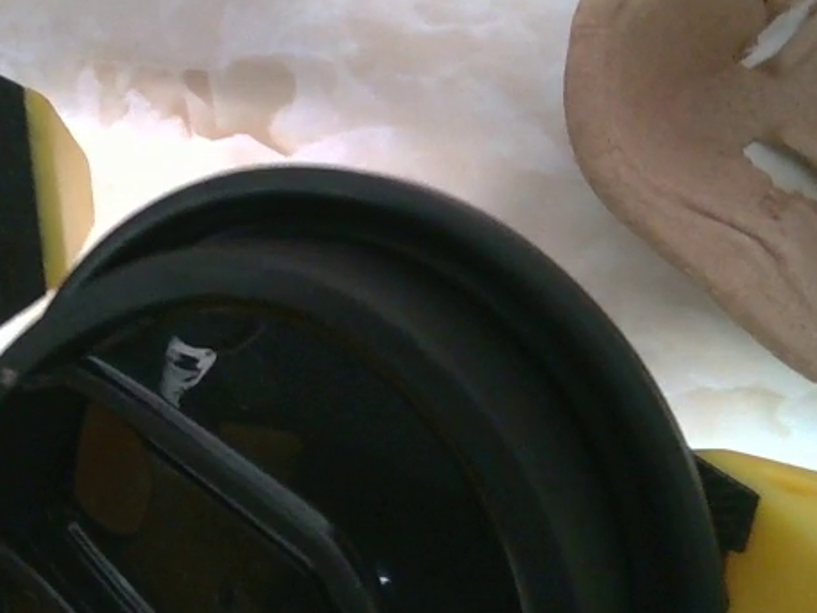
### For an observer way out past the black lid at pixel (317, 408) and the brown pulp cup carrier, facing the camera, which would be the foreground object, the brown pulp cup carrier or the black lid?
The brown pulp cup carrier

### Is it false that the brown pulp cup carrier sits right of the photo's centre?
No

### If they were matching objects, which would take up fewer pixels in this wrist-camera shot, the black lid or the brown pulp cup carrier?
The brown pulp cup carrier

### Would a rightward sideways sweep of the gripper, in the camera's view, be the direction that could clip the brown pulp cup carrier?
Yes

